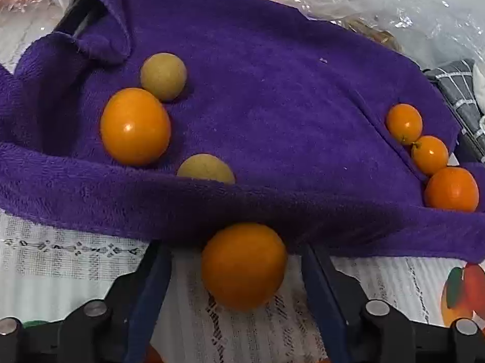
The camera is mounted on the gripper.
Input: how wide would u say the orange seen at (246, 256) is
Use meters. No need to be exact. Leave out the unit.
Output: 0.03
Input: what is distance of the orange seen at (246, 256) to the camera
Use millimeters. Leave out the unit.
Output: 107
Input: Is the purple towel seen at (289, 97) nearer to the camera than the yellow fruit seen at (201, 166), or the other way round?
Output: yellow fruit
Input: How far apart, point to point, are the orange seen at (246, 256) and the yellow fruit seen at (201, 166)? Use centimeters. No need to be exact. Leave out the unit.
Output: 4
